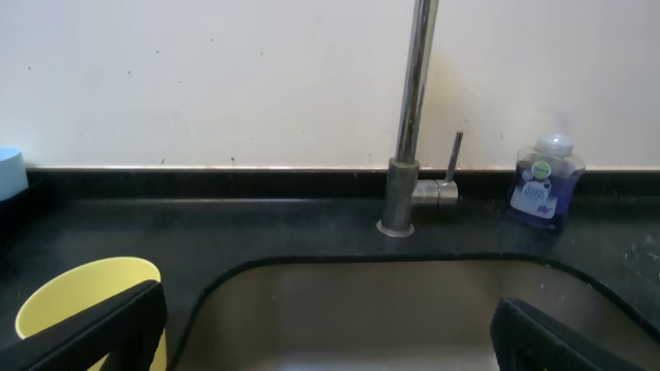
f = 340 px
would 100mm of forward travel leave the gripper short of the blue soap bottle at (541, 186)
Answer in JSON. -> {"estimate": true}
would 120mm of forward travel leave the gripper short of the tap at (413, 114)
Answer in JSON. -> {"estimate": true}
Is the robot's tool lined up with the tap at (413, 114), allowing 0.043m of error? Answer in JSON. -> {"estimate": false}
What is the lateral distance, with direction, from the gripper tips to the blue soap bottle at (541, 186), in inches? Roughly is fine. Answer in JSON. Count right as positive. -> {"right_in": 9}
